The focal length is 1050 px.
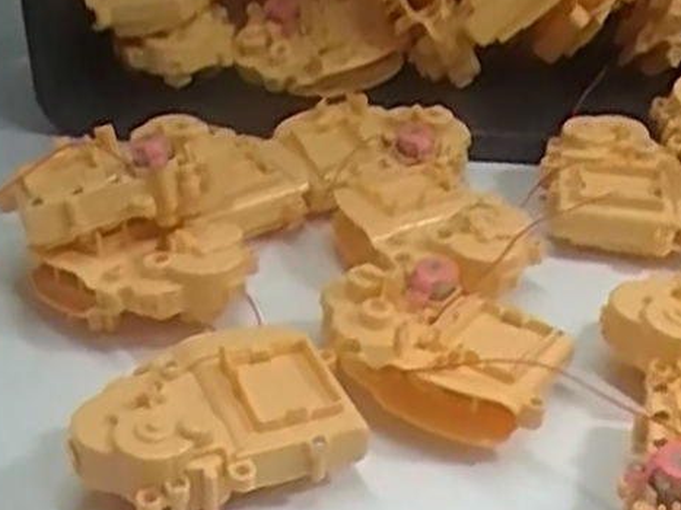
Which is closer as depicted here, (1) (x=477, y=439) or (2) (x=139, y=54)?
(1) (x=477, y=439)

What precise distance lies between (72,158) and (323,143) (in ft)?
0.478

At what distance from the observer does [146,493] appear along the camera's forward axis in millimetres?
333

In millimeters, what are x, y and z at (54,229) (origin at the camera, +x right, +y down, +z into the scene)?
(-120, -11, 436)

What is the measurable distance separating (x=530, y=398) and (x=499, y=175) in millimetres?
225

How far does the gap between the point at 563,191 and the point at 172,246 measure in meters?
0.191

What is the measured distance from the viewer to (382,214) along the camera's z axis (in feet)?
1.587

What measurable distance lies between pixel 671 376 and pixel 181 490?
0.606ft

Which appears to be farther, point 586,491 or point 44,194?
point 44,194

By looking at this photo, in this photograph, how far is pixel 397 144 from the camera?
53.3 centimetres

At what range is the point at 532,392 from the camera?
15.00 inches

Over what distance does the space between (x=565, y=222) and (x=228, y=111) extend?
21.9cm

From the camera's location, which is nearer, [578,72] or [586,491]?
[586,491]

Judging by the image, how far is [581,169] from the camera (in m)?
0.511

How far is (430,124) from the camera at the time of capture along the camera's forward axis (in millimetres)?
539

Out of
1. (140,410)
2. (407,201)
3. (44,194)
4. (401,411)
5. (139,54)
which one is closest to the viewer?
(140,410)

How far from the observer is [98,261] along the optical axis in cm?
43.5

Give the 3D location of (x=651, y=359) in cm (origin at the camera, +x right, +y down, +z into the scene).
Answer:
(11.7, 3.9, 40.1)

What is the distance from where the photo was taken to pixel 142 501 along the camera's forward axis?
1.095ft

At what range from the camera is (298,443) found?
354mm

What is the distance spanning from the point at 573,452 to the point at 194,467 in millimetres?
144

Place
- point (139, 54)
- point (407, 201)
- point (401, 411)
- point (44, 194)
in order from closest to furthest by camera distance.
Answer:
point (401, 411), point (44, 194), point (407, 201), point (139, 54)

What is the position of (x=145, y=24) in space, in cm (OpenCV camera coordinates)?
(-10.9, -12.9, 58.1)
